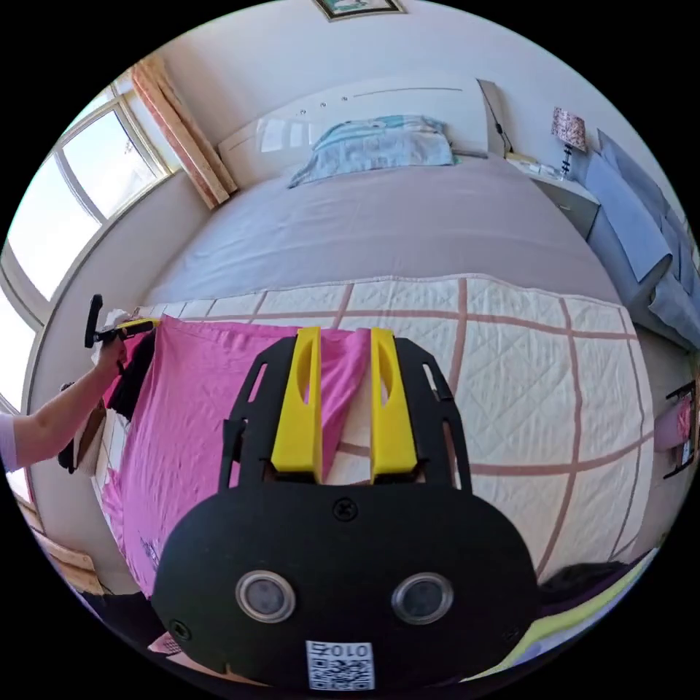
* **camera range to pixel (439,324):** 8.3 in
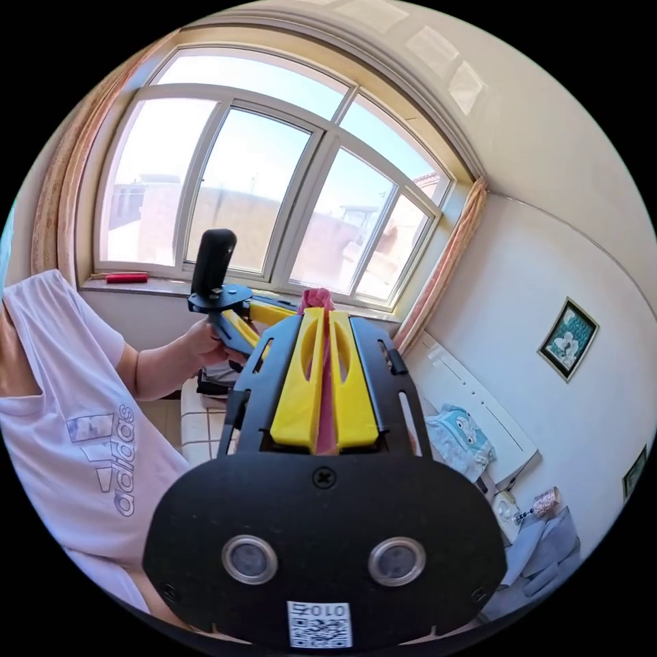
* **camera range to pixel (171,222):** 38.6 in
